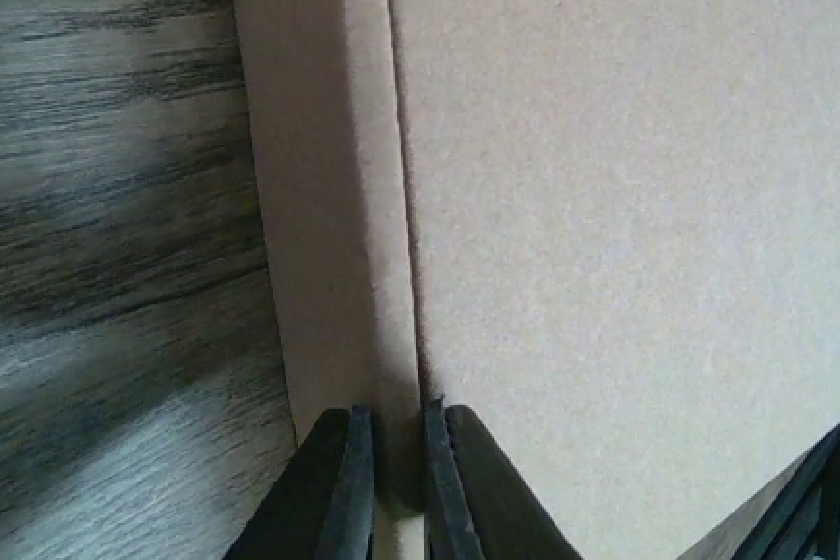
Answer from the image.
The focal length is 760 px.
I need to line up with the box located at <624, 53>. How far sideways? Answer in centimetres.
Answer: 3.1 centimetres right, roughly.
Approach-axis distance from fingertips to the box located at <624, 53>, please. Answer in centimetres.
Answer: Looks like 2.8 centimetres.
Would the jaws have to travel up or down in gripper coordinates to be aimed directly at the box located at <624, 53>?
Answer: The gripper should go up.
